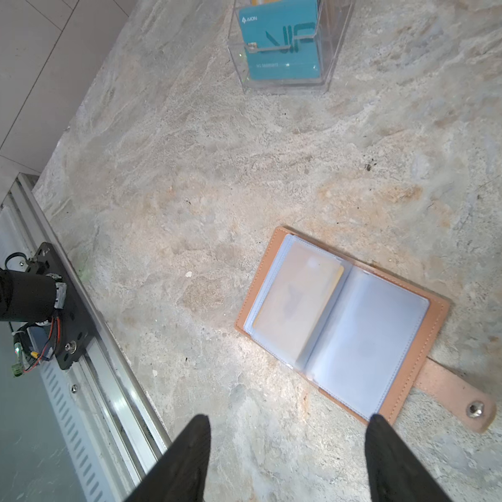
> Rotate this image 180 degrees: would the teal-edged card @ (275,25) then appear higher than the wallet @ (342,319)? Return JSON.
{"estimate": "no"}
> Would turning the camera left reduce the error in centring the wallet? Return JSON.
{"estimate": "no"}
